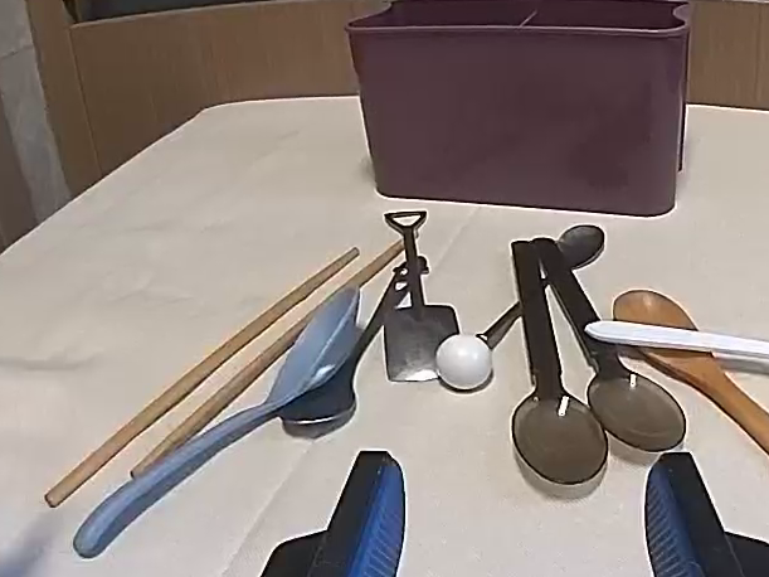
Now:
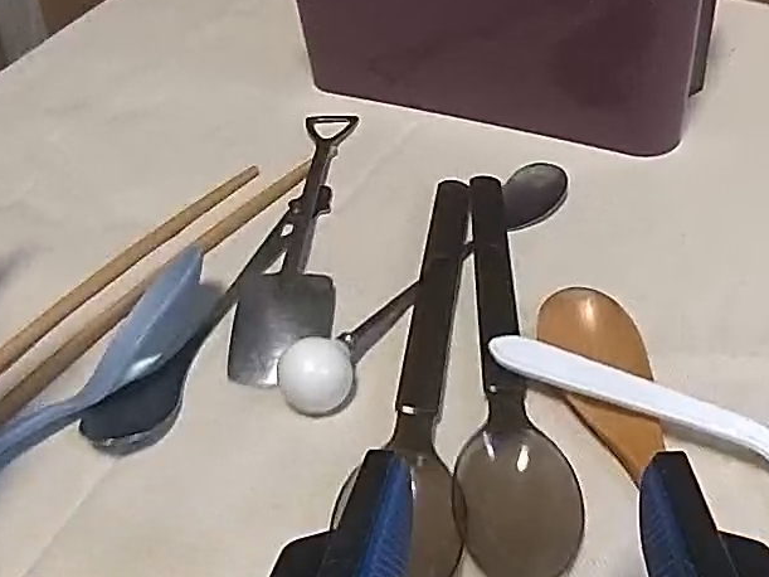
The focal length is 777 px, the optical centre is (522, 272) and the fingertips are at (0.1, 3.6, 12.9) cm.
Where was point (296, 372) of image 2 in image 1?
[453, 358]
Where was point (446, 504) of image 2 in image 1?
[587, 427]
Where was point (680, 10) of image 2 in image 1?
[668, 107]
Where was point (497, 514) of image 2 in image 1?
[623, 427]
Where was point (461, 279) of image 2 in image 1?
[546, 299]
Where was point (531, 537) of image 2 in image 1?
[651, 434]
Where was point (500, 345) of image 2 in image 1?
[593, 327]
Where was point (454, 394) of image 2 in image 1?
[567, 364]
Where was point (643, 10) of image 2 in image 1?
[641, 109]
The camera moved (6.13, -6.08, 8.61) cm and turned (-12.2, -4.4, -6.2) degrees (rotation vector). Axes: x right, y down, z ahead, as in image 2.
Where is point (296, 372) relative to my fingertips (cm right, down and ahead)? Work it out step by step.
Match in image 1: (453, 358)
Lens distortion: small
Corrected for the turn = (453, 358) rotated by (12.2, 4.4, 6.2) degrees = (513, 187)
Shift in x = 513 − 296 = 217 px
Pixels from centre = 513 − 522 = -9 px
Depth = (focal length × move right − pixels from centre × move ahead) ÷ shift = (777 × 6.13 − (-9) × 8.61) ÷ 217 = (4763.01 − (-77.49)) ÷ 217 = 4840.5 ÷ 217 = 22.3 cm
Right of the camera ≈ -6.7 cm
Down from the camera ≈ 3.0 cm
From the fingertips = (right, down, depth) − fingertips = (-6.7, 3.0, 22.3) − (0.1, 3.6, 12.9) = (-6.8, -0.6, 9.4) cm
Between the fingers? no
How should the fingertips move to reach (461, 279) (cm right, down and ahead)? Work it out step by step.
Match in image 1: (546, 299)
Lens distortion: small
Corrected for the turn = (546, 299) rotated by (12.2, 4.4, 6.2) degrees = (613, 138)
Shift in x = 613 − 461 = 152 px
Pixels from centre = 613 − 522 = 91 px
Depth = (focal length × move right − pixels from centre × move ahead) ÷ shift = (777 × 6.13 − 91 × 8.61) ÷ 152 = (4763.01 − 783.51) ÷ 152 = 3979.5 ÷ 152 = 26.2 cm
Right of the camera = (x − centre x) × depth ÷ focal length = (461 − 522) × 26.2 ÷ 777 = -2.1 cm
Down from the camera = (y − centre y) × depth ÷ focal length = (279 − 272) × 26.2 ÷ 777 = 0.2 cm
From the fingertips = (right, down, depth) − fingertips = (-2.1, 0.2, 26.2) − (0.1, 3.6, 12.9) = (-2.2, -3.4, 13.3) cm
Between the fingers? no
